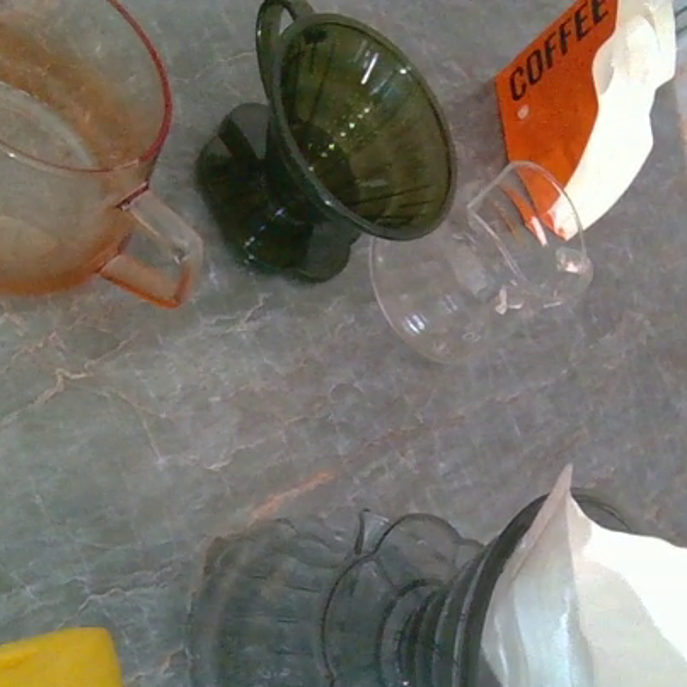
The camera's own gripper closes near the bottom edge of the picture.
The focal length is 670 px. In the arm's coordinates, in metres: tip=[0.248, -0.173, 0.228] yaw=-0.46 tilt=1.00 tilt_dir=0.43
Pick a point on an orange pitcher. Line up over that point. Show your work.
Orange pitcher: pixel (24, 109)
Where the gripper would land: (19, 620)
Gap right in the picture: about -0.025 m
Gap up in the picture: about 0.206 m
Picture right, in the arm's axes = (cos(yaw), sin(yaw)) = (cos(-0.46), sin(-0.46)) = (0.896, -0.444)
Picture up, in the arm's axes = (-sin(yaw), cos(yaw)) = (0.444, 0.896)
Move = gap right * picture right + gap up * picture up = -0.025 * (0.896, -0.444) + 0.206 * (0.444, 0.896) = (0.069, 0.196) m
New position = tip + move = (0.248, -0.173) + (0.069, 0.196) = (0.317, 0.023) m
Length of the move = sqrt(0.069^2 + 0.196^2) = 0.208 m
Lined up already (within 0.02 m)? 0.208 >= 0.02, so no
